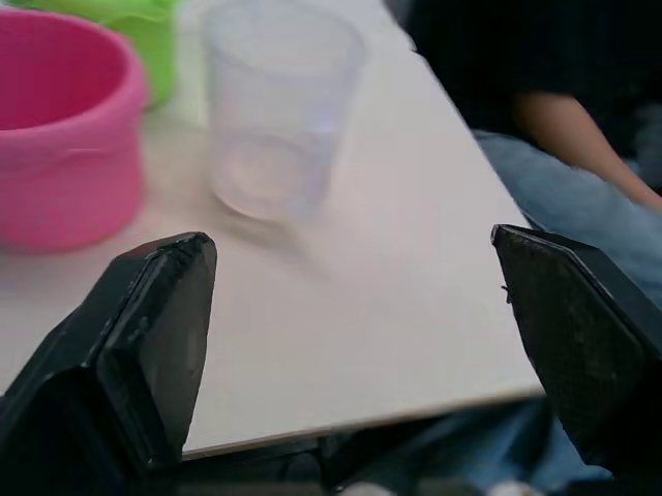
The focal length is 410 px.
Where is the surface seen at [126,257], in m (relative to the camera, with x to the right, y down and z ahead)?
(-0.037, 0.002, 0.072)

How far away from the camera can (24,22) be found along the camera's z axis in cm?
20.3

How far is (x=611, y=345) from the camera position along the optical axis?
61 millimetres

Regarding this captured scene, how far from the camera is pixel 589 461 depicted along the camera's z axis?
0.216 feet

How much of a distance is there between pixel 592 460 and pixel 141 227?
0.773 ft

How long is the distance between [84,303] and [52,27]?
0.22 metres

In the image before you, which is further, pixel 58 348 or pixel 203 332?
pixel 203 332

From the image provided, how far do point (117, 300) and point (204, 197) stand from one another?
0.677 feet

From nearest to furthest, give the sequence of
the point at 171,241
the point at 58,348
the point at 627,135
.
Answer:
the point at 58,348, the point at 171,241, the point at 627,135

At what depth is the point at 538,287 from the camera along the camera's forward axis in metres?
0.08

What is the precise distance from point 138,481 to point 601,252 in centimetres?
8.7

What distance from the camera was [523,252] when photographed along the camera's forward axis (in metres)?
0.09

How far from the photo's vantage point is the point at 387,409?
0.687ft

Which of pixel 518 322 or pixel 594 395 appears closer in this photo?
pixel 594 395

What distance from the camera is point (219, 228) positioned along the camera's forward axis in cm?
24.6

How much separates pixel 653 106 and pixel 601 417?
94.4cm

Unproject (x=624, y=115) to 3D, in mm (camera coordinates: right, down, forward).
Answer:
(568, -252, 770)

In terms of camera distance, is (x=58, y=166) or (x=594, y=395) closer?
(x=594, y=395)

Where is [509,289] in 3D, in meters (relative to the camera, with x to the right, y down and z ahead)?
(0.042, 0.011, 0.095)

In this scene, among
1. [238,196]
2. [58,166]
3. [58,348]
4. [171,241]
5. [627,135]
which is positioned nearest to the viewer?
[58,348]

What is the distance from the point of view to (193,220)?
0.25m

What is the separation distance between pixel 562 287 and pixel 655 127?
911mm

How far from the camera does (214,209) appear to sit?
0.25 m
